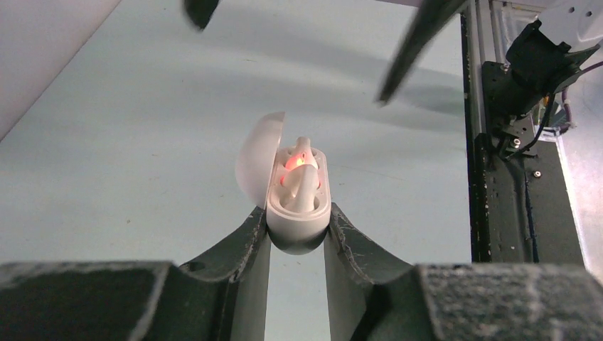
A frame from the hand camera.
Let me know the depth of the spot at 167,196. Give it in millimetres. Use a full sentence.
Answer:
The depth of the spot at 167,196 is 427 mm.
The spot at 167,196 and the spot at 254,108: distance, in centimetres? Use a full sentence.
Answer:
A straight line from the spot at 167,196 to the spot at 254,108 would be 19.5 cm long.
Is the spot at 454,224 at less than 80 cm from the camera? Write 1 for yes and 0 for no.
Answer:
1
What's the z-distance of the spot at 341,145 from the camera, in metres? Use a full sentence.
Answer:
Relative to the camera, the spot at 341,145 sits at a depth of 0.476 m.
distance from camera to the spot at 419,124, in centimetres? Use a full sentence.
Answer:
The distance from the camera to the spot at 419,124 is 50.2 cm.
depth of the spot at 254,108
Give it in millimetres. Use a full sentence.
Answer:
The spot at 254,108 is at a depth of 507 mm.
